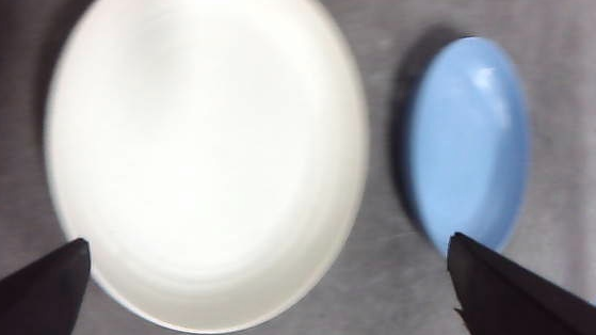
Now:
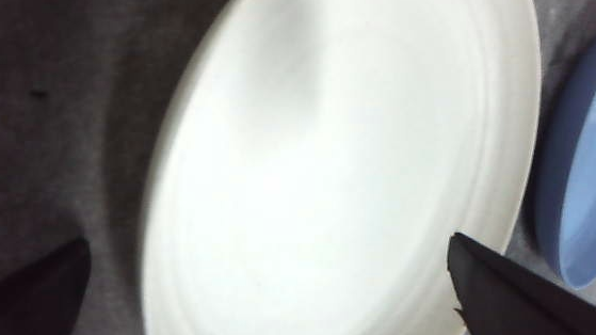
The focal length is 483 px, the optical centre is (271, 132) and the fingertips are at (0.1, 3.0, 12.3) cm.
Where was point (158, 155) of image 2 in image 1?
[51, 86]
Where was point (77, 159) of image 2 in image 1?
[16, 97]
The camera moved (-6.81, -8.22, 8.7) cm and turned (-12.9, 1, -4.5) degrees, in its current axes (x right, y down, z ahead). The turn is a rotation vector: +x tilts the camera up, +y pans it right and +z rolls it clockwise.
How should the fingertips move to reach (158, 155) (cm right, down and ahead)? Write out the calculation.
Match in image 1: (51, 86)
Lens distortion: small
With the camera's turn undone = (51, 86) rotated by (12.9, -1, 4.5) degrees = (38, -48)
Parallax in y = -48 - 155 = -203 px
Pixels from centre = -48 - 132 = -180 px
Depth = (focal length * move down - pixels from centre * move ahead) / parallax = (483 * (-8.22) - (-180) * 8.7) / (-203) = (-3970.26 - (-1566)) / (-203) = -2404.26 / (-203) = 11.8 cm
Right of the camera = (x - centre x) * depth / focal length = (158 - 271) * 11.8 / 483 = -2.8 cm
Down from the camera = (y - centre y) * depth / focal length = (155 - 132) * 11.8 / 483 = 0.6 cm
From the fingertips = (right, down, depth) - fingertips = (-2.8, 0.6, 11.8) - (0.1, 3.0, 12.3) = (-2.9, -2.4, -0.5) cm
Between the fingers? no
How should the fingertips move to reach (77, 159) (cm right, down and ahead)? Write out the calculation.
Match in image 1: (16, 97)
Lens distortion: small
With the camera's turn undone = (16, 97) rotated by (12.9, -1, 4.5) degrees = (1, -39)
Parallax in y = -39 - 159 = -198 px
Pixels from centre = -39 - 132 = -171 px
Depth = (focal length * move down - pixels from centre * move ahead) / parallax = (483 * (-8.22) - (-171) * 8.7) / (-198) = (-3970.26 - (-1487.7)) / (-198) = -2482.56 / (-198) = 12.5 cm
Right of the camera = (x - centre x) * depth / focal length = (77 - 271) * 12.5 / 483 = -5.0 cm
Down from the camera = (y - centre y) * depth / focal length = (159 - 132) * 12.5 / 483 = 0.7 cm
From the fingertips = (right, down, depth) - fingertips = (-5.0, 0.7, 12.5) - (0.1, 3.0, 12.3) = (-5.1, -2.3, 0.2) cm
Between the fingers? no
